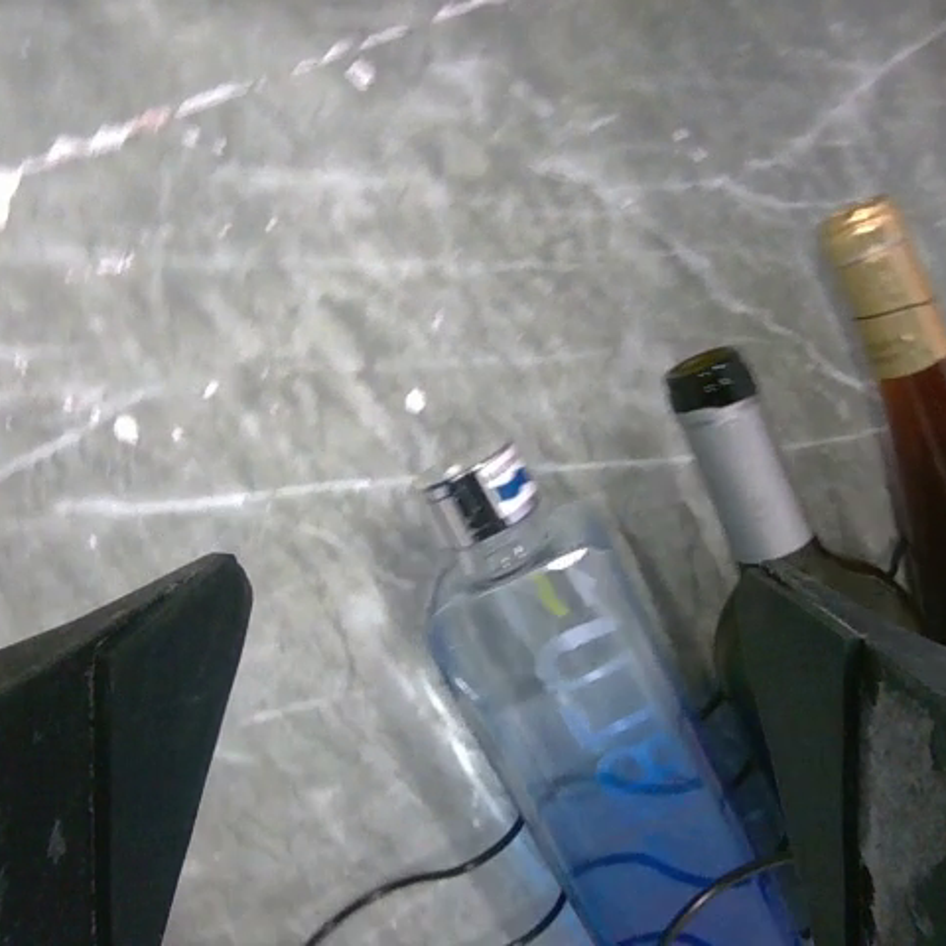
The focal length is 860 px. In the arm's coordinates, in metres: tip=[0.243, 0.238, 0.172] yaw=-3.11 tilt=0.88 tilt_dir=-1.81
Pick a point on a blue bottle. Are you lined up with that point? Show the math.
Blue bottle: at (542, 625)
Spot straight below the gripper: (374, 509)
Gap right in the picture ≈ 0.038 m
Gap up in the picture ≈ -0.028 m
Picture right, in the arm's axes = (cos(yaw), sin(yaw)) = (cos(-3.11), sin(-3.11)) = (-1.000, -0.032)
Picture up, in the arm's axes = (-sin(yaw), cos(yaw)) = (0.032, -1.000)
Move = gap right × picture right + gap up × picture up = 0.038 × (-1.000, -0.032) + (-0.028) × (0.032, -1.000) = (-0.039, 0.027) m
Goal = tip + move = (0.243, 0.238) + (-0.039, 0.027) = (0.204, 0.265) m
Distance to move = √((-0.039)² + 0.027²) = 0.047 m
Lined up (within 0.02 m)? 0.047 ≥ 0.02, so no
